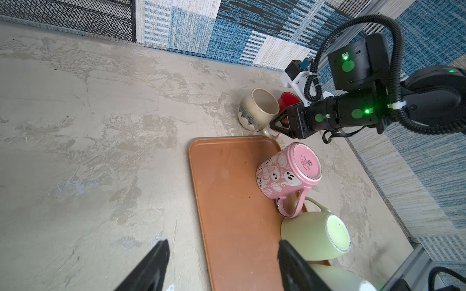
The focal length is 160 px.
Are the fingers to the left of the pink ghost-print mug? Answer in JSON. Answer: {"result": true}
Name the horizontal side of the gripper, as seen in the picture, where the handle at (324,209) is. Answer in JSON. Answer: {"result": "right"}
